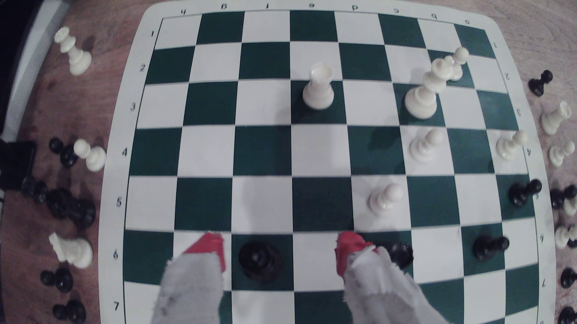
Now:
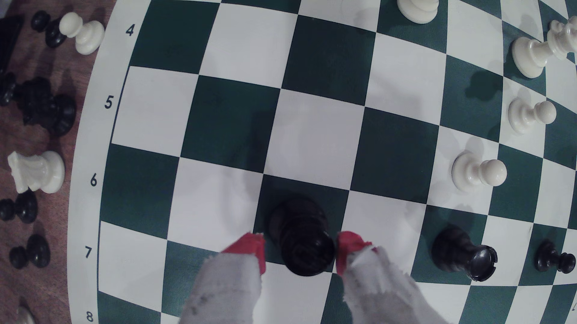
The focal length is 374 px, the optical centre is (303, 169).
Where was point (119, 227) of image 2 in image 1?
[139, 283]
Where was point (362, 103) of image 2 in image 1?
[290, 174]
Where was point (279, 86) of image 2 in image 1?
[231, 175]
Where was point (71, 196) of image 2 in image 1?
[99, 268]
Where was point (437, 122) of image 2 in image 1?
[349, 174]
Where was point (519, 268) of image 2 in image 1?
[459, 263]
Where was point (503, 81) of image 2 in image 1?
[400, 129]
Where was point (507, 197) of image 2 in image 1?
[426, 212]
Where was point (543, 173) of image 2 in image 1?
[457, 186]
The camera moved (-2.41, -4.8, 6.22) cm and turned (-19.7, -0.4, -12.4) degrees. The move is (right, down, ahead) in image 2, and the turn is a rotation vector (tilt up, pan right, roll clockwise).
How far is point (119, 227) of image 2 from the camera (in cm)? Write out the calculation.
In image 1: (139, 283)
Lens distortion: too large to triangulate
Depth ≈ 15.0 cm
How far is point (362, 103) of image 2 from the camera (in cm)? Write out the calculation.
In image 1: (290, 174)
Lens distortion: small
Without the rotation = (290, 174) rotated by (19.7, 0.4, 12.4) degrees = (306, 39)
Parallax in y = 39 - 103 = -64 px
Pixels from centre = 39 - 169 = -130 px
Depth = (focal length × move down - pixels from centre × move ahead) / parallax = (374 × (-4.8) - (-130) × 6.22) / (-64) = (-1795.2 - (-808.6)) / (-64) = -986.6 / (-64) = 15.4 cm
